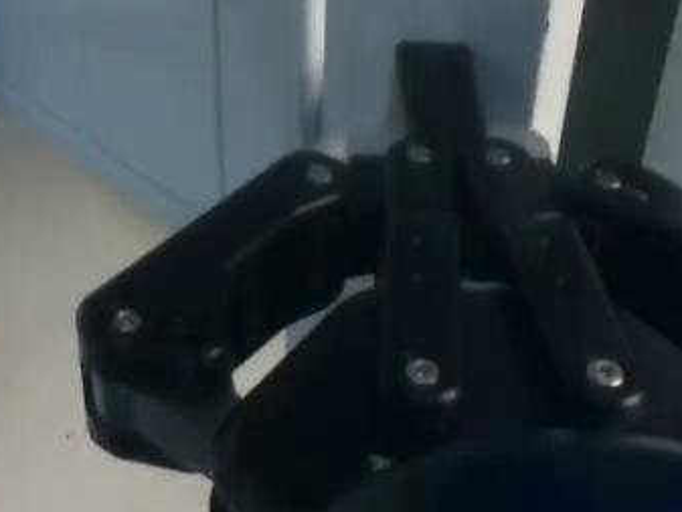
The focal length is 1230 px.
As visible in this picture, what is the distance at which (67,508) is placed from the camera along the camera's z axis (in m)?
0.75

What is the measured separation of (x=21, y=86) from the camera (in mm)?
487

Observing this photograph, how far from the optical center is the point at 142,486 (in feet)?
2.60

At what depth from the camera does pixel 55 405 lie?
27.29 inches

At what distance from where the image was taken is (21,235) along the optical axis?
61.1 centimetres

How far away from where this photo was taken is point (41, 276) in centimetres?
63.4

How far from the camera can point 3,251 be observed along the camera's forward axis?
1.993 feet

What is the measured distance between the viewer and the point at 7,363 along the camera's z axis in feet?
2.12

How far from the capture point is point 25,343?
0.65 meters
